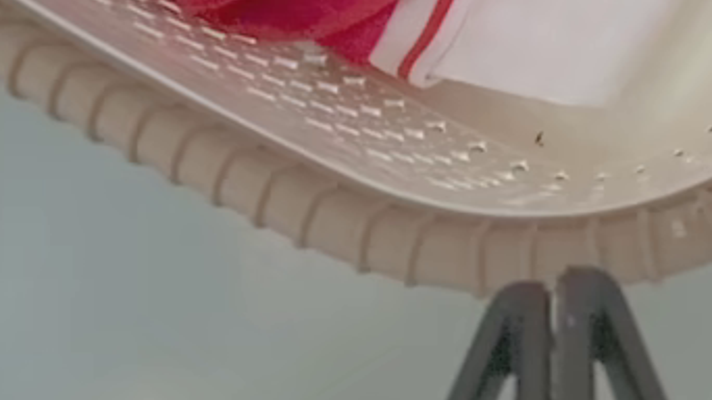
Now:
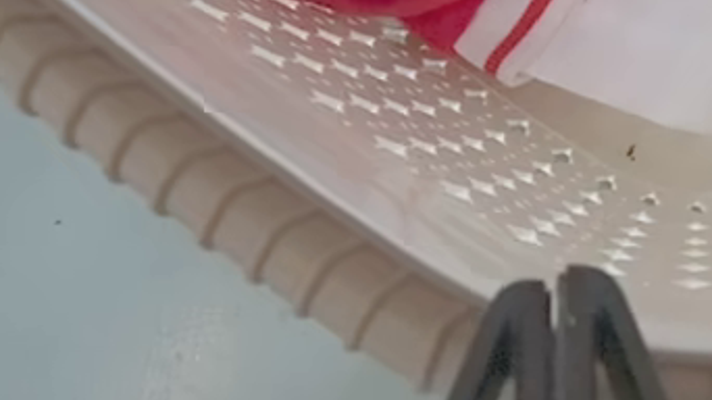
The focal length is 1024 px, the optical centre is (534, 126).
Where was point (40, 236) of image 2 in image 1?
out of view
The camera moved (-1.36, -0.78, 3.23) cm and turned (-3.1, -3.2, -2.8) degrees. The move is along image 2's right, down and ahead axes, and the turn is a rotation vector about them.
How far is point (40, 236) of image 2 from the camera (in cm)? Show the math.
In image 1: out of view, so can't triangulate
Depth ≈ 28.1 cm
